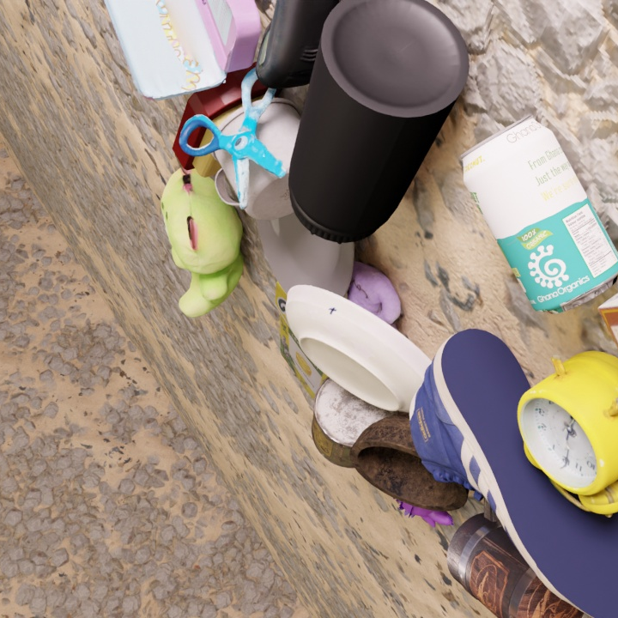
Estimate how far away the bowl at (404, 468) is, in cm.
77.3
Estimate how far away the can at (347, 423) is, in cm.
85.7
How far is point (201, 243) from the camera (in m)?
0.947
